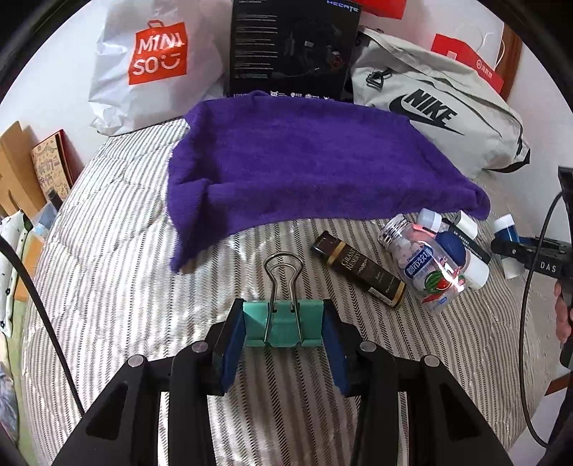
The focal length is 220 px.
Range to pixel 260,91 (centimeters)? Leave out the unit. 25.7
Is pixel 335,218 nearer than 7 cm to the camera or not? No
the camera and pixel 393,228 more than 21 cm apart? No
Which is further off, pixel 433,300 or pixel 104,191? pixel 104,191
